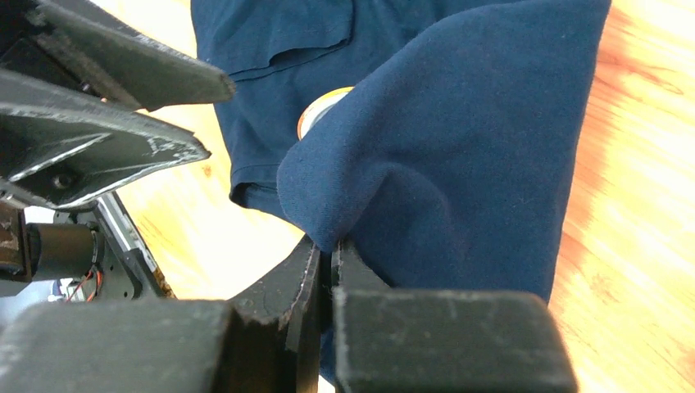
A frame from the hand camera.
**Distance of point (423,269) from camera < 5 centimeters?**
no

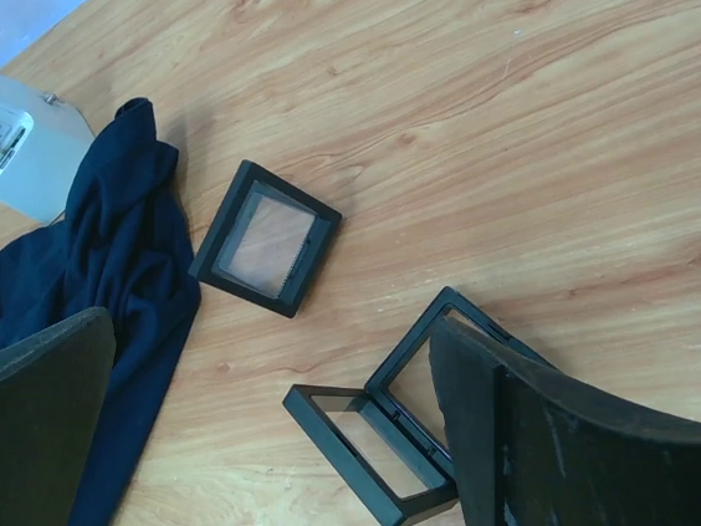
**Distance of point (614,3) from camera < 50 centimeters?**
yes

